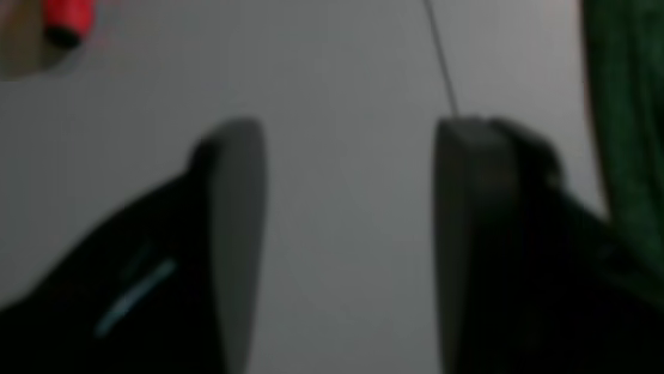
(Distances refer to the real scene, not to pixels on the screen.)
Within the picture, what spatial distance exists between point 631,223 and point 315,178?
11.2 cm

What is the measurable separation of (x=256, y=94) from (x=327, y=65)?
1.15 inches

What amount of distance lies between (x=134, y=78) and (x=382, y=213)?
11.3 cm

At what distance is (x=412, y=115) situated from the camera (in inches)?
9.55

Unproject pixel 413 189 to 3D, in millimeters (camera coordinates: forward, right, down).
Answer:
(233, 30, 1)

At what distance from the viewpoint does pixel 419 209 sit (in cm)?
23.0

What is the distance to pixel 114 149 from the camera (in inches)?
9.96

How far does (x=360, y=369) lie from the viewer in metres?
0.215

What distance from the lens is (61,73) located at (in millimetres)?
267

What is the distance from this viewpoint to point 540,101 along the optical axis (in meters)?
0.238

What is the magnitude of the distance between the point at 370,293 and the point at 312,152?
2.23 inches

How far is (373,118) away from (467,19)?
54 mm

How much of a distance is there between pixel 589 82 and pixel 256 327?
0.494 ft

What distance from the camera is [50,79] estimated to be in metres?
0.267

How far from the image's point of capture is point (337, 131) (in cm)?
24.4

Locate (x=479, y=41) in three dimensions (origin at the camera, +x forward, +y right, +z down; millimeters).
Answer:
(249, 57, -56)

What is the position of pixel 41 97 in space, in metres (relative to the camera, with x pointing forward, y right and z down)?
(0.264, -0.114, -0.035)

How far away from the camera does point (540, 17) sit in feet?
0.818
